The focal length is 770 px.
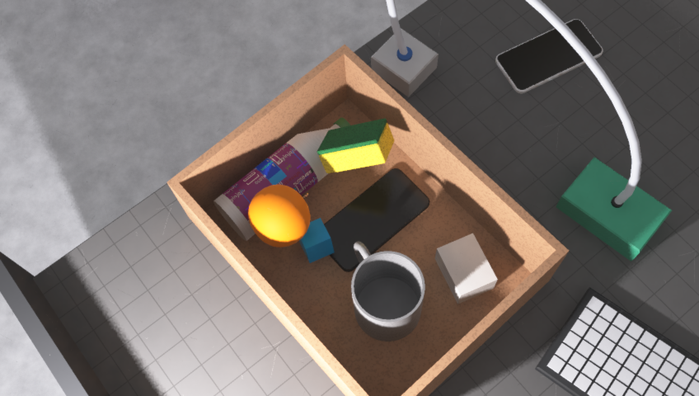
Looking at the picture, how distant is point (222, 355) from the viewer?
100.4 centimetres

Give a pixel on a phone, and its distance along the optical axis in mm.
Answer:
(545, 57), 1152 mm

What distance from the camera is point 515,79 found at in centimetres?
113.9

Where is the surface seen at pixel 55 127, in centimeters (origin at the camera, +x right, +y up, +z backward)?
(-72.8, 17.5, -191.6)

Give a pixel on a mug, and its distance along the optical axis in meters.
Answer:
[387,294], 1.020 meters

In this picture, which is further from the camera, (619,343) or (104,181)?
(104,181)

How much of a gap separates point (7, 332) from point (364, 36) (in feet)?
3.61

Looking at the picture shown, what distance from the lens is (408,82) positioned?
110.9cm

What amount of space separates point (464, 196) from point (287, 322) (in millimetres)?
292

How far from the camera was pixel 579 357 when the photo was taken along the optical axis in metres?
0.97

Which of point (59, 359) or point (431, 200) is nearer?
point (59, 359)

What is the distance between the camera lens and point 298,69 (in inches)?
76.85

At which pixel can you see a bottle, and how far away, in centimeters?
[276, 170], 102.6 centimeters

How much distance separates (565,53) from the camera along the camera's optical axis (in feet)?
3.78

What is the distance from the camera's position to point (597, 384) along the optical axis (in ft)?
3.13

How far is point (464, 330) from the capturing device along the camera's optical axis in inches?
39.41

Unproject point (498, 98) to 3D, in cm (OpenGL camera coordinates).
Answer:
(21.9, 14.6, -113.7)

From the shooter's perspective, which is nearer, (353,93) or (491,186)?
(491,186)

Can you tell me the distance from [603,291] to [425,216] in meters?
0.25

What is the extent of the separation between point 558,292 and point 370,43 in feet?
1.53

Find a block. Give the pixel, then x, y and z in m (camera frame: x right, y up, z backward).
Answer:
(316, 242), at (-0.042, -0.057, -1.003)
